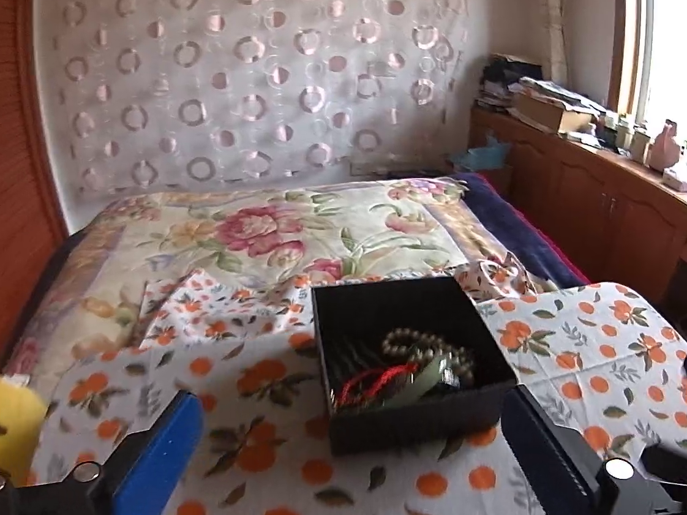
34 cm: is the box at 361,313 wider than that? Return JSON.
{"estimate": false}
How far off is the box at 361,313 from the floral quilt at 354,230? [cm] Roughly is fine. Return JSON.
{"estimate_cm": 80}
